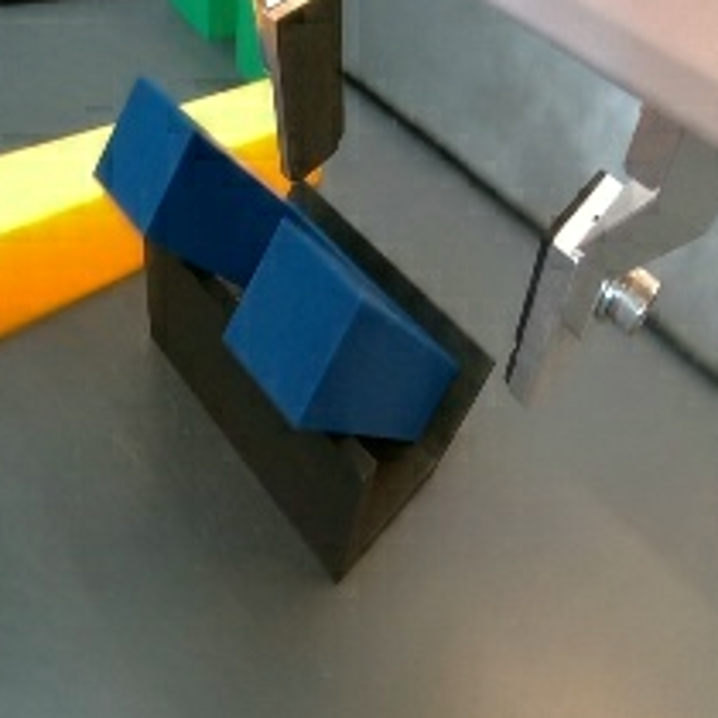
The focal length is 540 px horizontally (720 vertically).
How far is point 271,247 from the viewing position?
0.14m

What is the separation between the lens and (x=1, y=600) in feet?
0.55

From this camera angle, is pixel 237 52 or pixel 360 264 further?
pixel 237 52

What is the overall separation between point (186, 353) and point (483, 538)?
0.434 feet

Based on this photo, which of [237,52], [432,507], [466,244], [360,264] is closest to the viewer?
[432,507]

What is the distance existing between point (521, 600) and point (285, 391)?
4.77 inches

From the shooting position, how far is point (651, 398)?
0.28 metres

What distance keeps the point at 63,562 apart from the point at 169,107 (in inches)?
4.55

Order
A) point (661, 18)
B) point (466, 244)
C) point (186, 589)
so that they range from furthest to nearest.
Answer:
1. point (466, 244)
2. point (186, 589)
3. point (661, 18)

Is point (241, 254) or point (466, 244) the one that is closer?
point (241, 254)

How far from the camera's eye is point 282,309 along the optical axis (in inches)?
5.51

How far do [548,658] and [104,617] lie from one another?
15.2 centimetres

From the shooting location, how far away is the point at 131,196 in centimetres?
16.6

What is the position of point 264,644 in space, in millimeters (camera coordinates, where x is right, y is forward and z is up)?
(-31, 176, -70)

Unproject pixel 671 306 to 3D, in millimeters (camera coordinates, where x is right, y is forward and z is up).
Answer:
(186, 310, 24)

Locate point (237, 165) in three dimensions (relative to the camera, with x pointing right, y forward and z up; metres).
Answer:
(-0.040, 0.178, 0.048)

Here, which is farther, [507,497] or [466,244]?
[466,244]

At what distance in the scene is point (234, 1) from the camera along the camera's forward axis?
416 mm

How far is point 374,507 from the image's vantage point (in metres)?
0.20

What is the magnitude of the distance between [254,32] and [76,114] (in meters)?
0.12

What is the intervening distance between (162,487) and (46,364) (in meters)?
0.07

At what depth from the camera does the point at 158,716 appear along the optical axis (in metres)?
0.16

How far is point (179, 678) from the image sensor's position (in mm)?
165
